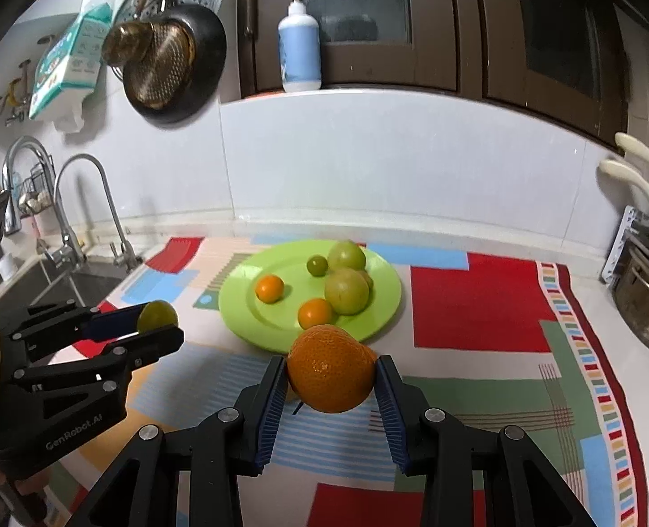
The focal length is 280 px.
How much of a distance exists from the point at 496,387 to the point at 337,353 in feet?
0.668

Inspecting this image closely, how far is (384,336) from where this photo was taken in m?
0.275

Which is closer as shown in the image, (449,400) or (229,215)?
(449,400)

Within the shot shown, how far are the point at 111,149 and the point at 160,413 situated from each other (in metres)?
0.557

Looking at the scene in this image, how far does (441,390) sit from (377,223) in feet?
0.880

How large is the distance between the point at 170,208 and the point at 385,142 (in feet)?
1.375

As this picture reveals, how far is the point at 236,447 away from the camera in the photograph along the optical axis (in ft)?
0.197

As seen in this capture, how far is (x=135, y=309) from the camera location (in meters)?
0.148

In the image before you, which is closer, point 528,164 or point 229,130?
point 528,164

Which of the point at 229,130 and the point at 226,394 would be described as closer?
the point at 226,394

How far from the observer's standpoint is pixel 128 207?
0.508 metres

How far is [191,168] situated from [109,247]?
0.344m

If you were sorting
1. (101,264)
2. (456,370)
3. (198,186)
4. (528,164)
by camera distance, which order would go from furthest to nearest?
1. (101,264)
2. (198,186)
3. (528,164)
4. (456,370)

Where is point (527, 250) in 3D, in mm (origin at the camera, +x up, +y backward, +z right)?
(29, -362, 331)

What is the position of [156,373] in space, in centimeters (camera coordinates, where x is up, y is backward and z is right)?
(-11.2, -23.5, -18.0)

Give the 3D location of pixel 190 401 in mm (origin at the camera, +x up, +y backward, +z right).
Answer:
(-125, -209, -126)

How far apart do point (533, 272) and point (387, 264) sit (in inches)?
9.53

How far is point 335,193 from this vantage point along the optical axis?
413 mm

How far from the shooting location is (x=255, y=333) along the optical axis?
0.268 m

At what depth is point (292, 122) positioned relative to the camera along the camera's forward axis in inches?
14.40

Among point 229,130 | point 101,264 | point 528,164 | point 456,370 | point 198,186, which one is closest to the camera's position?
point 456,370

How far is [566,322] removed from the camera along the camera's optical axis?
0.260 meters

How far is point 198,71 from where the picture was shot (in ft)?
1.003
